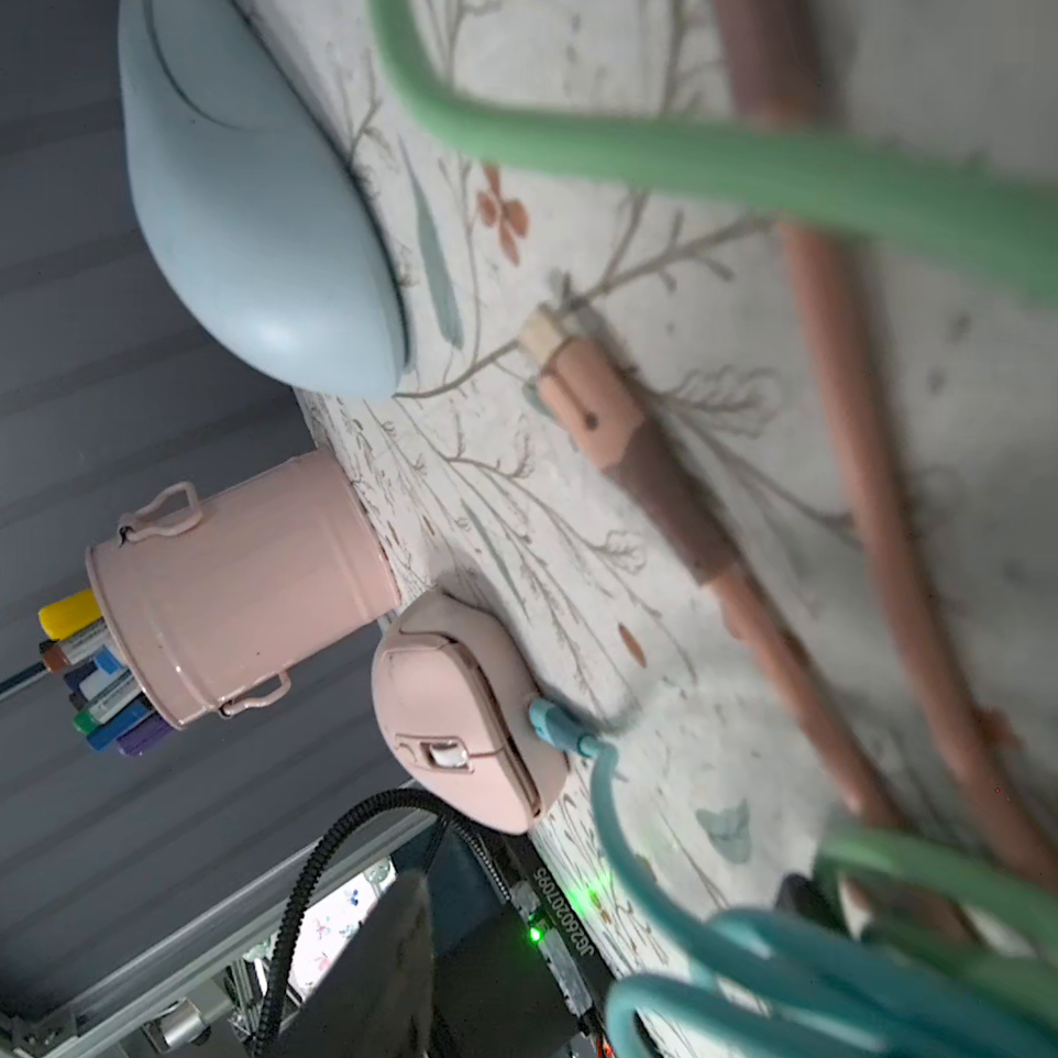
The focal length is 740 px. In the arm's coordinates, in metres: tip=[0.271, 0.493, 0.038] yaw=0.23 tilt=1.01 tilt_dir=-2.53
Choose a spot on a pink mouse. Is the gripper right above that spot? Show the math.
Pink mouse: pixel (464, 755)
Going straight down, the gripper lands at: (768, 802)
Gap right in the picture ≈ -0.076 m
Gap up in the picture ≈ -0.084 m, ignoring height (the point only appears above the landing spot because of the viewpoint)
Picture right, in the arm's axes = (cos(yaw), sin(yaw)) = (cos(0.23), sin(0.23)) = (0.974, 0.228)
Picture up, in the arm's axes = (-sin(yaw), cos(yaw)) = (-0.228, 0.974)
Move = gap right · picture right + gap up · picture up = -0.076 · (0.974, 0.228) + (-0.084) · (-0.228, 0.974) = (-0.055, -0.099) m
Target = tip + move = (0.271, 0.493) + (-0.055, -0.099) = (0.216, 0.394) m
Distance to move = √((-0.055)² + (-0.099)²) = 0.113 m
Lined up (within 0.02 m)? 0.113 ≥ 0.02, so no
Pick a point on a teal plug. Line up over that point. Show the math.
Teal plug: pixel (555, 724)
Going straight down, the gripper lands at: (768, 802)
Gap right in the picture ≈ -0.061 m
Gap up in the picture ≈ -0.066 m, ignoring height (the point only appears above the landing spot because of the viewpoint)
Picture right, in the arm's axes = (cos(yaw), sin(yaw)) = (cos(0.23), sin(0.23)) = (0.974, 0.228)
Picture up, in the arm's axes = (-sin(yaw), cos(yaw)) = (-0.228, 0.974)
Move = gap right · picture right + gap up · picture up = -0.061 · (0.974, 0.228) + (-0.066) · (-0.228, 0.974) = (-0.044, -0.078) m
Target = tip + move = (0.271, 0.493) + (-0.044, -0.078) = (0.227, 0.415) m
Distance to move = √((-0.044)² + (-0.078)²) = 0.090 m
Lined up to begin with (within 0.02 m)? 0.090 ≥ 0.02, so no
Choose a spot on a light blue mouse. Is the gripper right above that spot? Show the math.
Light blue mouse: pixel (248, 228)
Going straight down, the gripper lands at: (768, 802)
Gap right in the picture ≈ -0.131 m
Gap up in the picture ≈ 0.035 m
Picture right, in the arm's axes = (cos(yaw), sin(yaw)) = (cos(0.23), sin(0.23)) = (0.974, 0.228)
Picture up, in the arm's axes = (-sin(yaw), cos(yaw)) = (-0.228, 0.974)
Move = gap right · picture right + gap up · picture up = -0.131 · (0.974, 0.228) + 0.035 · (-0.228, 0.974) = (-0.136, 0.004) m
Target = tip + move = (0.271, 0.493) + (-0.136, 0.004) = (0.135, 0.497) m
Distance to move = √((-0.136)² + 0.004²) = 0.136 m
Lined up (within 0.02 m)? 0.136 ≥ 0.02, so no
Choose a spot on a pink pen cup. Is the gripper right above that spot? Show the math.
Pink pen cup: pixel (235, 605)
Going straight down, the gripper lands at: (768, 802)
Gap right in the picture ≈ -0.243 m
Gap up in the picture ≈ -0.169 m, ignoring height (the point only appears above the landing spot because of the viewpoint)
Picture right, in the arm's axes = (cos(yaw), sin(yaw)) = (cos(0.23), sin(0.23)) = (0.974, 0.228)
Picture up, in the arm's axes = (-sin(yaw), cos(yaw)) = (-0.228, 0.974)
Move = gap right · picture right + gap up · picture up = -0.243 · (0.974, 0.228) + (-0.169) · (-0.228, 0.974) = (-0.198, -0.220) m
Target = tip + move = (0.271, 0.493) + (-0.198, -0.220) = (0.073, 0.273) m
Distance to move = √((-0.198)² + (-0.220)²) = 0.296 m
Lined up (within 0.02 m)? 0.296 ≥ 0.02, so no
